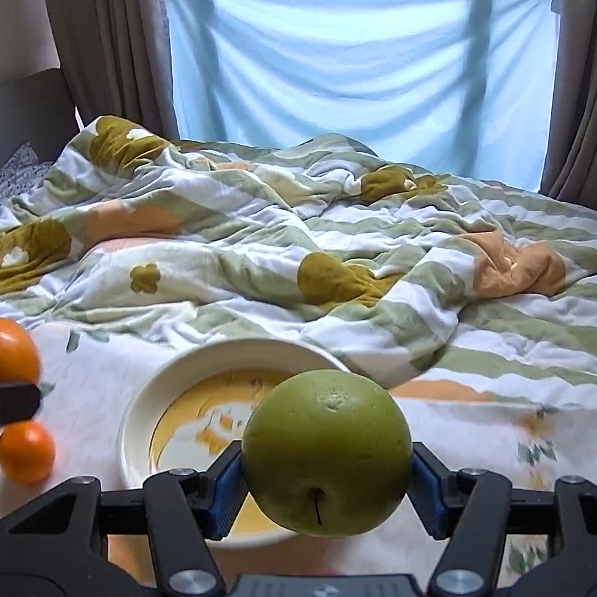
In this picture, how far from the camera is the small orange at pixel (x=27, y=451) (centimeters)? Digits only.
30.8

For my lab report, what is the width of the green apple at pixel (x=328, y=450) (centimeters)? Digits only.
4.6

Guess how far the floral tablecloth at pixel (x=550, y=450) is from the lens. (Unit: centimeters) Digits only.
34.6

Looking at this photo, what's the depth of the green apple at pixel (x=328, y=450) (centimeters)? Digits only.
10.9

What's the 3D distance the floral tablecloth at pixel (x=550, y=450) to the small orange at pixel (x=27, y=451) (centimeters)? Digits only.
43.8

